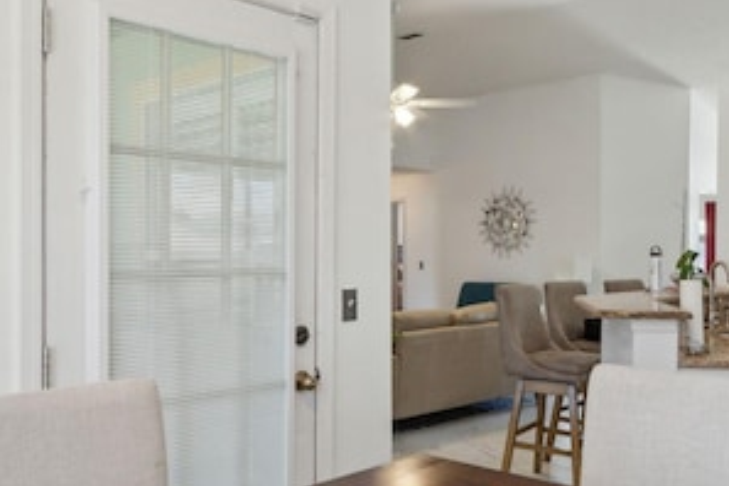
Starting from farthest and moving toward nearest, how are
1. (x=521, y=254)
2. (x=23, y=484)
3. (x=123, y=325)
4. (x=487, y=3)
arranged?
(x=521, y=254) > (x=487, y=3) > (x=123, y=325) > (x=23, y=484)

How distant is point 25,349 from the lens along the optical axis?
2054mm

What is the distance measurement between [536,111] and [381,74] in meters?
5.41

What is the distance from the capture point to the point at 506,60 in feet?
24.0

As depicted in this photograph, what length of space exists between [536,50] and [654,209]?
86.4 inches

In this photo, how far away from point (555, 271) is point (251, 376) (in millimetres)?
5589

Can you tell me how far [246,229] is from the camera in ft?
8.05

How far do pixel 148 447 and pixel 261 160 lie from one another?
1207mm

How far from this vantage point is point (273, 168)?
2522 millimetres

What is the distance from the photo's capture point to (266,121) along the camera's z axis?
8.23ft

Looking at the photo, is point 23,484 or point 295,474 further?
point 295,474

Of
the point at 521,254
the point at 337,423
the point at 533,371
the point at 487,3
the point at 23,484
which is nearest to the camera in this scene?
the point at 23,484

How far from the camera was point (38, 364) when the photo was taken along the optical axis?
2.07 m

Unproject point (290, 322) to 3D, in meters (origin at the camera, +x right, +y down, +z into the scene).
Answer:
(-0.23, 0.26, 2.56)

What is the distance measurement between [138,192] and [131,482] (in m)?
0.99

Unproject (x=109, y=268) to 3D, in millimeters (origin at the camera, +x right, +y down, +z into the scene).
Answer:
(-683, 68, 2150)

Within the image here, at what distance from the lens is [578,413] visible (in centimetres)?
375

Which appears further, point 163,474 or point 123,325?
point 123,325

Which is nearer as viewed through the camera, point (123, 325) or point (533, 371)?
point (123, 325)

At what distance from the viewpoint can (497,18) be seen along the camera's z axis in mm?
6221

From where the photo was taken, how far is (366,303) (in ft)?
9.16

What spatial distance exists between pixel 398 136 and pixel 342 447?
6.27m

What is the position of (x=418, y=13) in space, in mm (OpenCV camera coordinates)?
(440, -1813, 6002)
